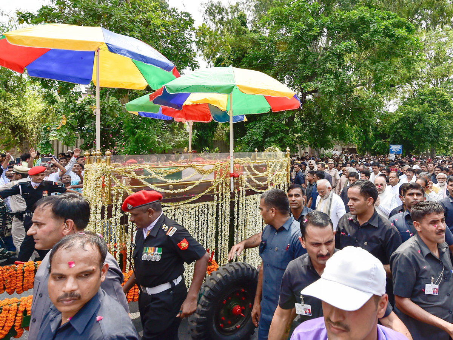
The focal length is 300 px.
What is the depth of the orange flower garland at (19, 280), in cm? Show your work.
Opposite edges: (19, 263), (19, 294)
Physical span: about 38.9 cm
Span in the image = 294 - 263 = 31 px
Depth = focal length * physical span / span in the image = 300 * 38.9 / 31 = 376.5 cm
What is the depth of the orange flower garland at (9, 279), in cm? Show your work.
Opposite edges: (8, 266), (10, 294)
Physical span: about 36.2 cm
Span in the image = sqrt((10 - 8)^2 + (294 - 266)^2) = 28 px
Depth = focal length * physical span / span in the image = 300 * 36.2 / 28 = 387.9 cm
